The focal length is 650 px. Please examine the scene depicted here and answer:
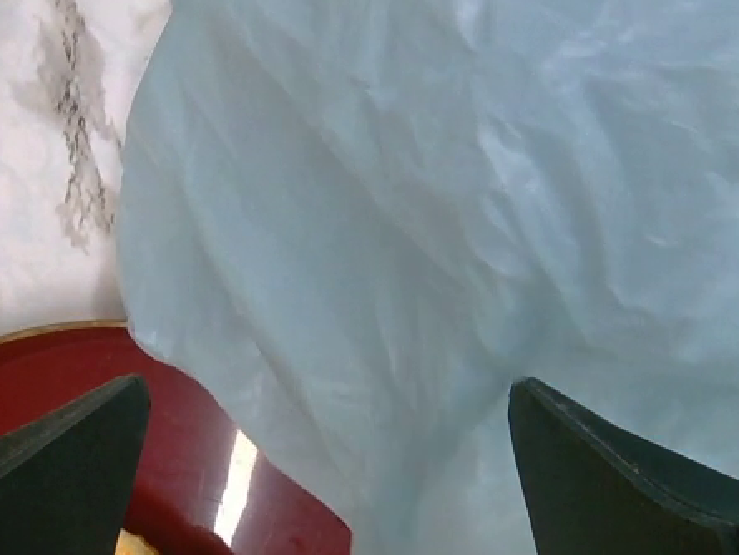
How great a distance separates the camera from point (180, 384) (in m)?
0.282

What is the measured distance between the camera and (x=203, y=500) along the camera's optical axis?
286 millimetres

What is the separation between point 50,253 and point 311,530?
16.9 centimetres

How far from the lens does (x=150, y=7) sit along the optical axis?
0.276 m

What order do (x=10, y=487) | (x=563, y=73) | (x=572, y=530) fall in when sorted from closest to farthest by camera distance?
1. (x=10, y=487)
2. (x=572, y=530)
3. (x=563, y=73)

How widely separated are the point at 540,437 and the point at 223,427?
0.189 meters

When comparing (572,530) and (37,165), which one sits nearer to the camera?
(572,530)

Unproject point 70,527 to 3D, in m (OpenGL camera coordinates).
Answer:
(-0.051, -0.043, -0.107)

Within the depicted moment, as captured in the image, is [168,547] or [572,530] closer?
[572,530]

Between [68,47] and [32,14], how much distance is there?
0.020 meters

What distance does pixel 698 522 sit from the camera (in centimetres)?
6.9

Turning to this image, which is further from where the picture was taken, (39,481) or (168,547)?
(168,547)

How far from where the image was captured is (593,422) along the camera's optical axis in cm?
11.1

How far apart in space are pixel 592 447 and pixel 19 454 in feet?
0.288

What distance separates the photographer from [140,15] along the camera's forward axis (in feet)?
0.905

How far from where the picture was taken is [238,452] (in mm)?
285

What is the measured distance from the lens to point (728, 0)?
22.5 cm

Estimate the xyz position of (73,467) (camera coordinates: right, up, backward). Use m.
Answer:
(-0.051, -0.033, -0.109)

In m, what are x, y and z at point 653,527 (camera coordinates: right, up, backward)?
(0.035, -0.031, -0.079)

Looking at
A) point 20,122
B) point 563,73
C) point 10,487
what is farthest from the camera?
point 20,122

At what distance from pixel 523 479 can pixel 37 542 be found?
0.312 feet

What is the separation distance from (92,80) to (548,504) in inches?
9.91

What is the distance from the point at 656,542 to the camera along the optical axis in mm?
78
